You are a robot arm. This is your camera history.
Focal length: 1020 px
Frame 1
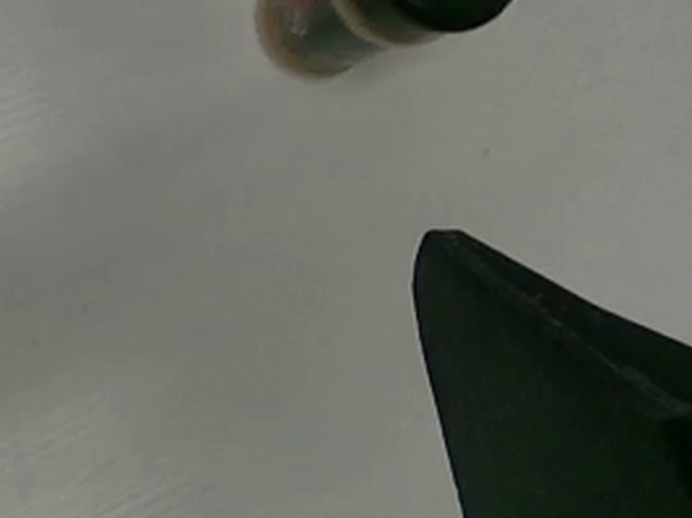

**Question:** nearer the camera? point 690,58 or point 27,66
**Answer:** point 27,66

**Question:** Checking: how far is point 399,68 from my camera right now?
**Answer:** 354 millimeters

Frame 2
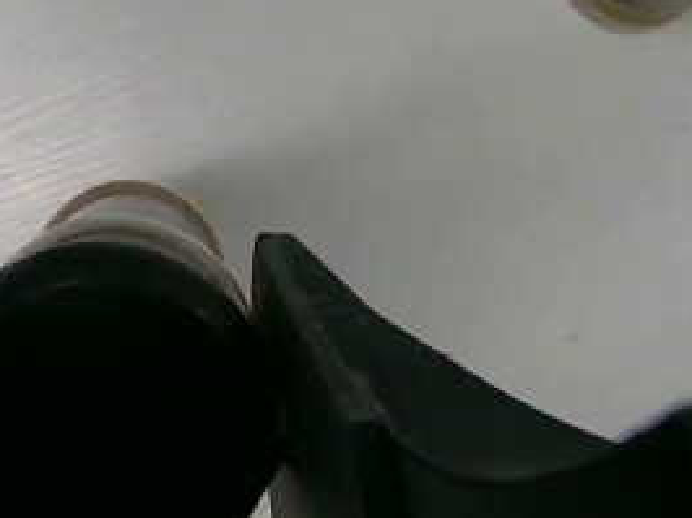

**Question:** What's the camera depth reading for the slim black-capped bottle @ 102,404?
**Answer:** 108 millimeters

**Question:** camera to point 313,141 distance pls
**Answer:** 286 millimeters

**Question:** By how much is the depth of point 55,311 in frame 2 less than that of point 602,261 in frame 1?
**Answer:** 278 millimeters

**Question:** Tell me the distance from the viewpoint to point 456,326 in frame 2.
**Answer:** 297 millimeters

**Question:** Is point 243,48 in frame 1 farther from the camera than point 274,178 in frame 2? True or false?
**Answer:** true

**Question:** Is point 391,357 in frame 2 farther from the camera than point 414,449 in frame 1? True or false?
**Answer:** false

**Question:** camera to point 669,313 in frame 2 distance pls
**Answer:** 309 millimeters

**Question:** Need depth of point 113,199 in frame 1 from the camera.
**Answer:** 320 millimeters

